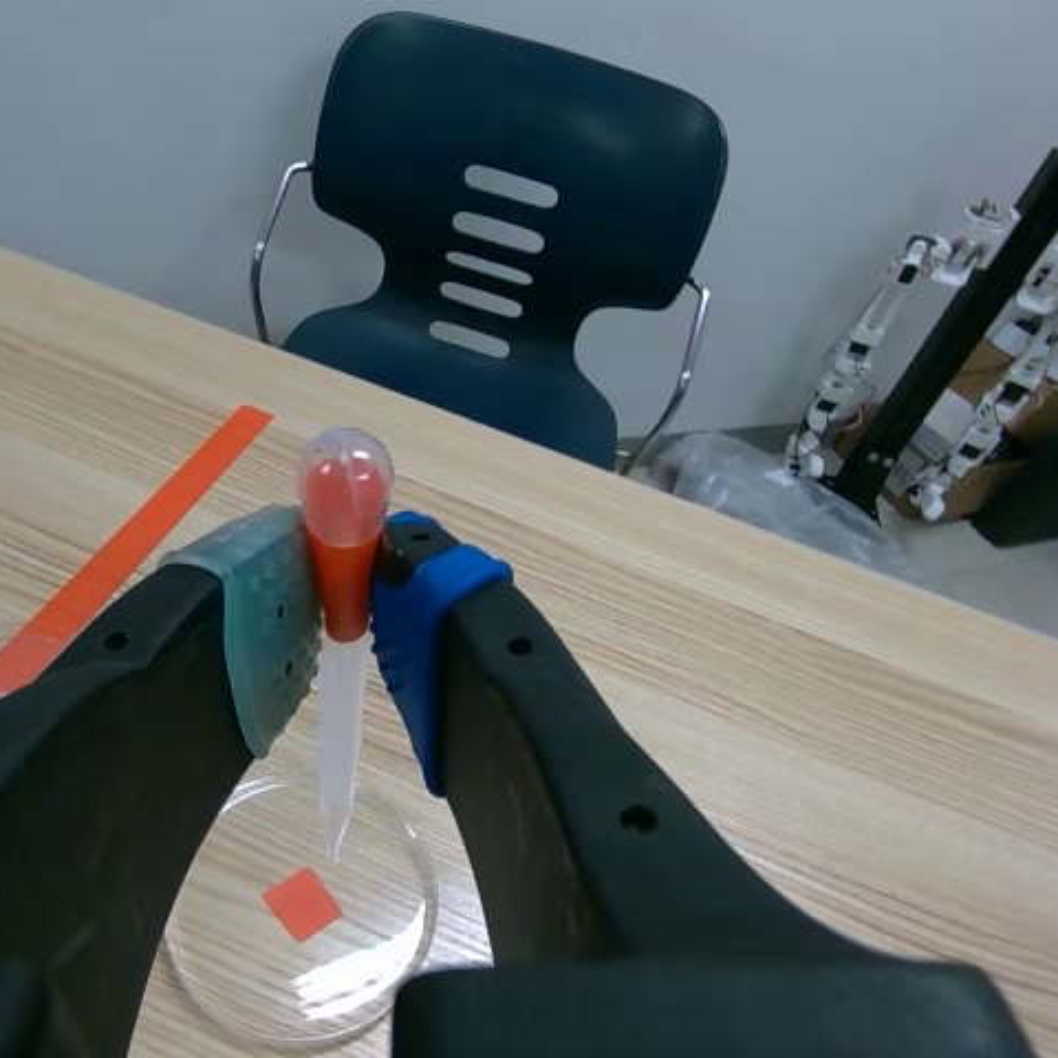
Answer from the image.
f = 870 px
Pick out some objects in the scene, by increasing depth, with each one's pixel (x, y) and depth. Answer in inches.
- clear petri dish: [278, 942], 11.1 in
- small red square: [305, 907], 11.5 in
- dark blue chair: [510, 190], 39.1 in
- clear plastic bag: [721, 472], 63.7 in

